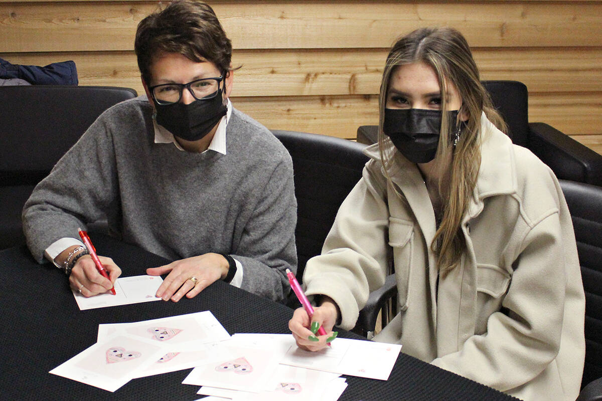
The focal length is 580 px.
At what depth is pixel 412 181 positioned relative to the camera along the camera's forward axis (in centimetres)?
137

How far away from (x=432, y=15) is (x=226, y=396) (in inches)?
119

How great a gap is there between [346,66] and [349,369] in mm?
2727

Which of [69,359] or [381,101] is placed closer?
[69,359]

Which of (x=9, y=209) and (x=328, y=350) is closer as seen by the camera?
(x=328, y=350)

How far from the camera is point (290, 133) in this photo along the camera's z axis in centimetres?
203

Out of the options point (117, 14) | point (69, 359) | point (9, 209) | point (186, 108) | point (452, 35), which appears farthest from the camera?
point (117, 14)

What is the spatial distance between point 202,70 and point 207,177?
1.04 ft

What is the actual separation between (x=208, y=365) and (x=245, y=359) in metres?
0.07

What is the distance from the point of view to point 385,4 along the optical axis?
11.2 feet

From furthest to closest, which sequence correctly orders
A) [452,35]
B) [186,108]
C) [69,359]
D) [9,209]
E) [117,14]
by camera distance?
[117,14]
[9,209]
[186,108]
[452,35]
[69,359]

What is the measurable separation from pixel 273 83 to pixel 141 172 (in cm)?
182

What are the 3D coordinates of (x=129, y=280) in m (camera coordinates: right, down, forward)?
(-0.42, 0.20, 1.41)

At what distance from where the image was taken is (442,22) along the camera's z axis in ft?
11.5

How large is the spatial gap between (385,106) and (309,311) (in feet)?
1.70

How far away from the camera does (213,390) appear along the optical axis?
3.23 ft

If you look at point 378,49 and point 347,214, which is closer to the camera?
point 347,214

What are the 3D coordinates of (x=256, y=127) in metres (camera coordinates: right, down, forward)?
(-0.13, -0.22, 1.77)

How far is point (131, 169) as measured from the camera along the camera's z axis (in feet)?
5.77

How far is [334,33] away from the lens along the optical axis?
3.42 meters

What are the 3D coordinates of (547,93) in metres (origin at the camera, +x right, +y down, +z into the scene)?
(1.59, -0.69, 3.77)

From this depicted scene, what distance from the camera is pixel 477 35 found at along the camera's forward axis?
11.6 feet

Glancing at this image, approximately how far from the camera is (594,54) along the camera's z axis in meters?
3.73
